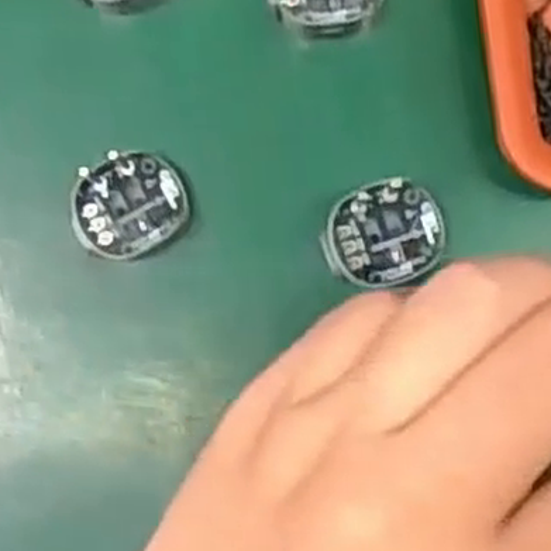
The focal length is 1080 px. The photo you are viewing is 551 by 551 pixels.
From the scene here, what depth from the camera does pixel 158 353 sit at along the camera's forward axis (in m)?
0.278

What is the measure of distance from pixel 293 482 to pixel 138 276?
0.293ft

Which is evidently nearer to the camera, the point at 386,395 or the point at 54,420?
the point at 386,395

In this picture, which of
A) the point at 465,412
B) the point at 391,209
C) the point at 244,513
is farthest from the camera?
the point at 391,209

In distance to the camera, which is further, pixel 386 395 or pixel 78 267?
pixel 78 267

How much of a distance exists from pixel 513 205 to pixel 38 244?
0.396 feet

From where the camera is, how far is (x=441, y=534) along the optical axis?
0.621 ft

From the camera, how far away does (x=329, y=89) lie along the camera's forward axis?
279 mm

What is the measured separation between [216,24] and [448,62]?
2.33 inches

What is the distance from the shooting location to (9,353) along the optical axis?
27.9cm

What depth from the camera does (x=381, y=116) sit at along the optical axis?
27.7 cm

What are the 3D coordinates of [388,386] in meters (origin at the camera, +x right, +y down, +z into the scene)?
(0.021, 0.021, 0.204)

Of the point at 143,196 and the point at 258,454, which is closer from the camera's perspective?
the point at 258,454

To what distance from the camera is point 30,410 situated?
27.8 cm

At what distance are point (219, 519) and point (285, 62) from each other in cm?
12.1

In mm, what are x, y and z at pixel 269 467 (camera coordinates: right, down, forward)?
(-1, 38, 215)

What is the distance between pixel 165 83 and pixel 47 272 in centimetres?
5.8

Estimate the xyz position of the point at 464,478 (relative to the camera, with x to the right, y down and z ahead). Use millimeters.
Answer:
(33, 36, 190)

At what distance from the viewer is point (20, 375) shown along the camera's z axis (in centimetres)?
27.9

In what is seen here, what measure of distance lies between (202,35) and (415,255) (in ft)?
0.258

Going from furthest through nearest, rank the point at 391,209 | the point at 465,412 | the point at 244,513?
the point at 391,209 > the point at 244,513 > the point at 465,412

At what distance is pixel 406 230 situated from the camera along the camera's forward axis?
268 mm

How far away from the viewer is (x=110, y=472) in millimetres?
273
